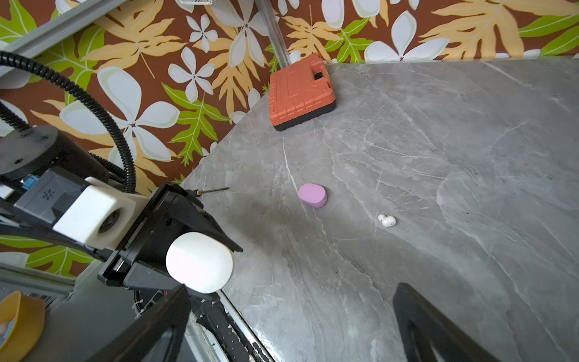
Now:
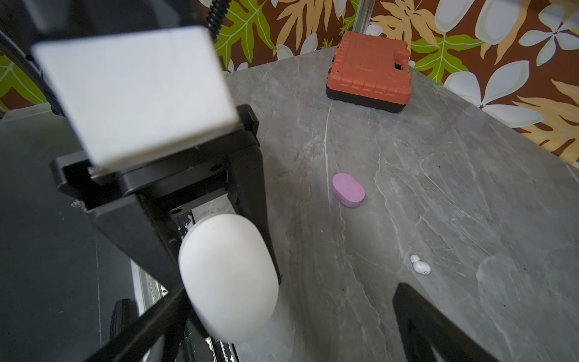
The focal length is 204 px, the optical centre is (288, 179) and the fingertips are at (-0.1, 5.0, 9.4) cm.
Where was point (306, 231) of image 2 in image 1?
[296, 244]
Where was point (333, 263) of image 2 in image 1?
[322, 257]
